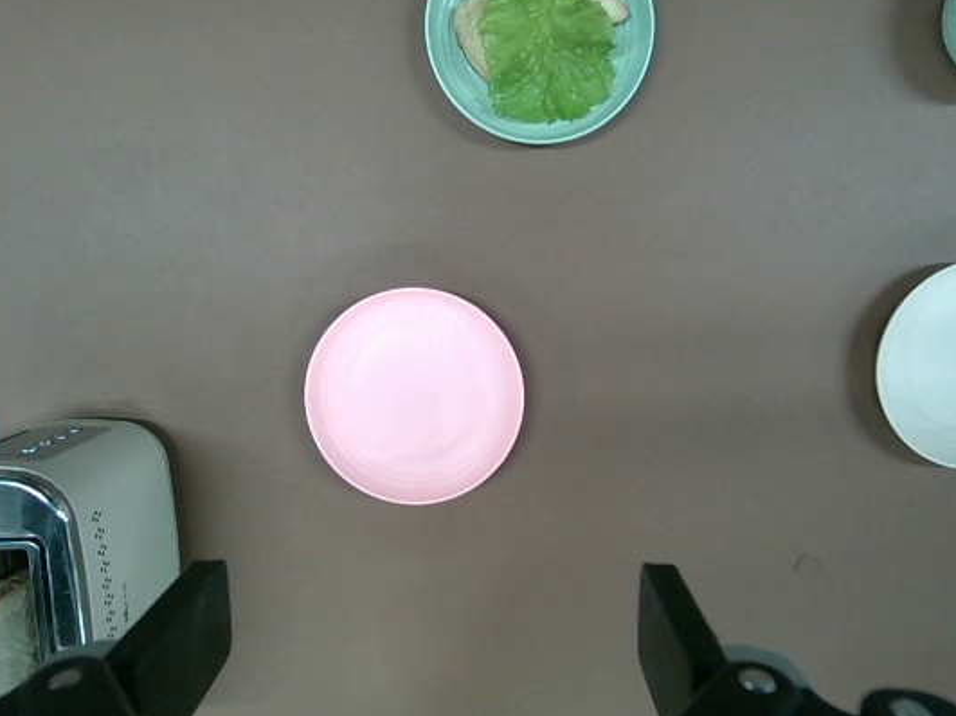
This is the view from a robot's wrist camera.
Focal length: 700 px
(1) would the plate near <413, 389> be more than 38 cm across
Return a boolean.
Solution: False
